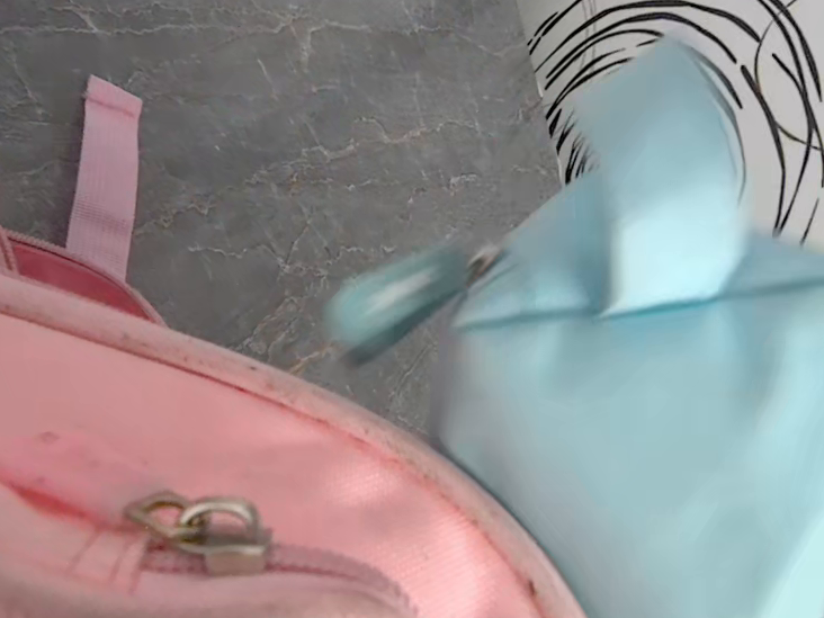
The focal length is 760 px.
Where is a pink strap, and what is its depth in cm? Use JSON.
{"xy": [105, 202], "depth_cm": 34.4}
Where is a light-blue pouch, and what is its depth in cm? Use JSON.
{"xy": [653, 376], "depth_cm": 12.8}
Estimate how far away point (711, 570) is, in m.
0.12
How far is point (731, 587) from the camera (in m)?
0.12
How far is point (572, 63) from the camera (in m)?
0.70
